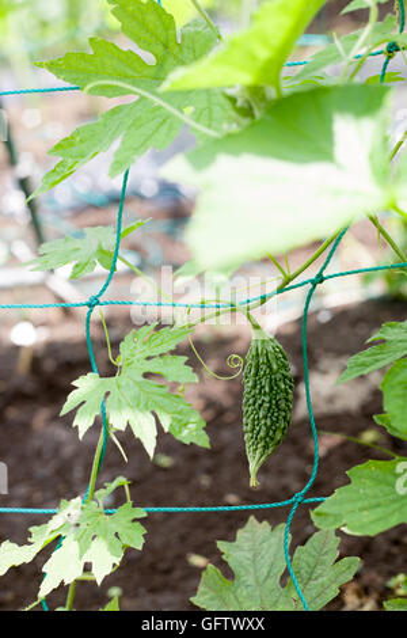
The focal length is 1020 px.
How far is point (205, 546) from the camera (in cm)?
84.9
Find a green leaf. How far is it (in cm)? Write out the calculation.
Pixel: (289, 175)
Endpoints: (189, 235), (387, 118)
Span in pixels = sqrt((387 - 189)**2 + (235 - 118)**2) = 230 px
Real span ~ 8.6 cm
Depth = focal length * real span / span in pixels = 1020 * 8.6 / 230 = 38.1 cm
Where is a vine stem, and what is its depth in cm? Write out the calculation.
Pixel: (87, 500)
Endpoints: (68, 610), (102, 428)
Span in pixels = sqrt((102 - 68)**2 + (610 - 428)**2) = 185 px
Real span ~ 10.3 cm
Depth = focal length * real span / span in pixels = 1020 * 10.3 / 185 = 56.8 cm
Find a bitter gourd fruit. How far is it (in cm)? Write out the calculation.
Pixel: (265, 399)
Endpoints: (255, 486), (269, 335)
Span in pixels = sqrt((269 - 255)**2 + (486 - 335)**2) = 152 px
Real span ~ 7.6 cm
Depth = focal length * real span / span in pixels = 1020 * 7.6 / 152 = 51.0 cm
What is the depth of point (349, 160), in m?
0.384
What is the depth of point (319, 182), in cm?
38.2
